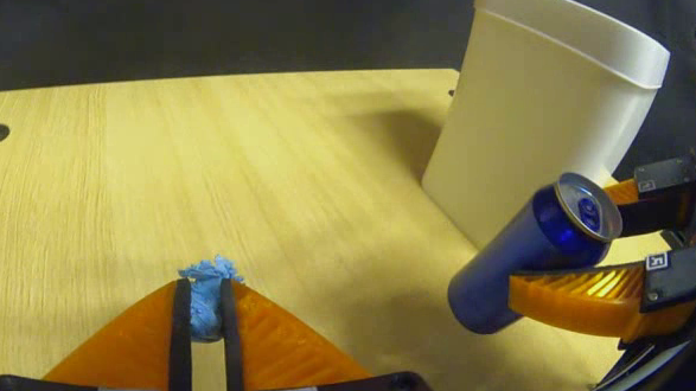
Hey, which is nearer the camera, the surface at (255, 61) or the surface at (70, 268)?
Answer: The surface at (70, 268) is the nearer one.
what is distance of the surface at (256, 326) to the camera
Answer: About 115mm.
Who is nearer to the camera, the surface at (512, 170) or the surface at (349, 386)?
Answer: The surface at (349, 386) is in front.
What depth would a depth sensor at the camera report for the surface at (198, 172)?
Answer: About 420mm from the camera.
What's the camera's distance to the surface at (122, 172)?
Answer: I'd say 379mm.
